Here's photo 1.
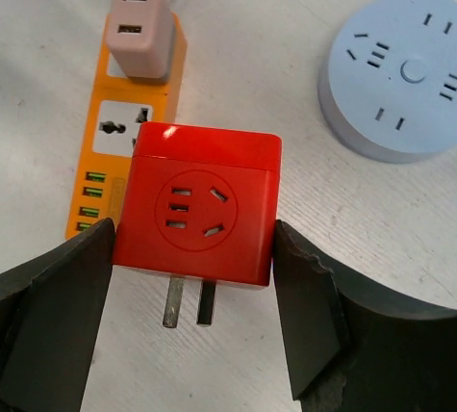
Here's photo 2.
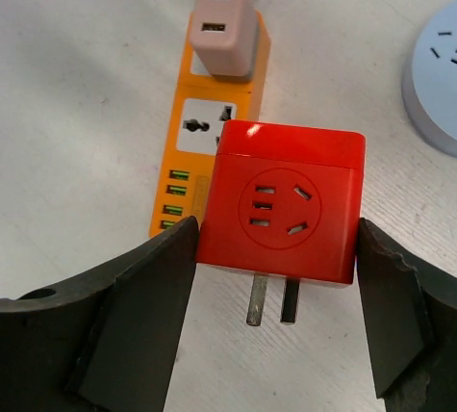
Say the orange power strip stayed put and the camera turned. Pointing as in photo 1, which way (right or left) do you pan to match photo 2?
Left.
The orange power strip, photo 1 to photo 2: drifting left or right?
Right.
